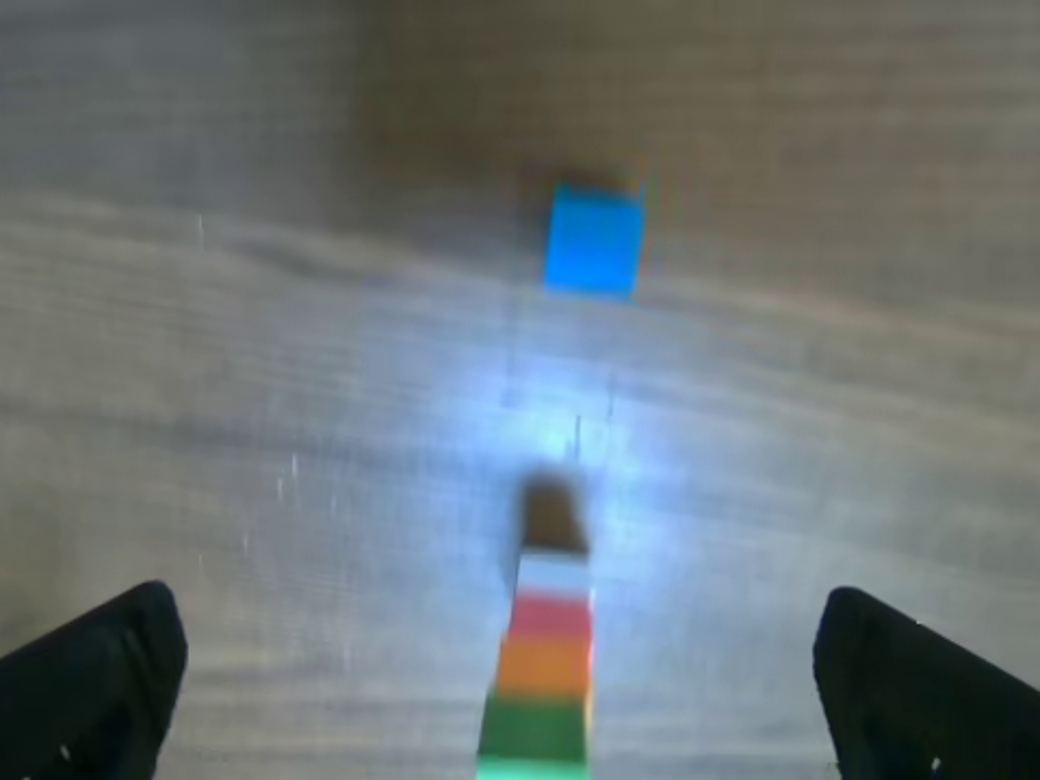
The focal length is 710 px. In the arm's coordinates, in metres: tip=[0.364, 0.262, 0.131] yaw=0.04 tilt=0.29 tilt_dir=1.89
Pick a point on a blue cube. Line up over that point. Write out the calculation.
Blue cube: at (592, 241)
Spot straight below the gripper: (539, 395)
Gap right in the image ~ 0.015 m
Gap up in the image ~ 0.051 m
Image right, in the arm's axes = (cos(yaw), sin(yaw)) = (cos(0.04), sin(0.04)) = (0.999, 0.040)
Image up, in the arm's axes = (-sin(yaw), cos(yaw)) = (-0.040, 0.999)
Move = gap right * image right + gap up * image up = 0.015 * (0.999, 0.040) + 0.051 * (-0.040, 0.999) = (0.013, 0.052) m
Goal = tip + move = (0.364, 0.262) + (0.013, 0.052) = (0.377, 0.314) m
Length of the move = sqrt(0.013**2 + 0.052**2) = 0.054 m
Lined up before moving (within 0.02 m)? 0.054 >= 0.02, so no
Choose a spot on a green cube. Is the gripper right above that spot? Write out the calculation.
Green cube: at (538, 733)
Spot straight below the gripper: (539, 395)
Gap right in the image ~ 0.005 m
Gap up in the image ~ -0.071 m
Image right, in the arm's axes = (cos(yaw), sin(yaw)) = (cos(0.04), sin(0.04)) = (0.999, 0.040)
Image up, in the arm's axes = (-sin(yaw), cos(yaw)) = (-0.040, 0.999)
Move = gap right * image right + gap up * image up = 0.005 * (0.999, 0.040) + (-0.071) * (-0.040, 0.999) = (0.008, -0.071) m
Goal = tip + move = (0.364, 0.262) + (0.008, -0.071) = (0.372, 0.191) m
Length of the move = sqrt(0.008**2 + (-0.071)**2) = 0.071 m
Lined up (within 0.02 m)? 0.071 >= 0.02, so no
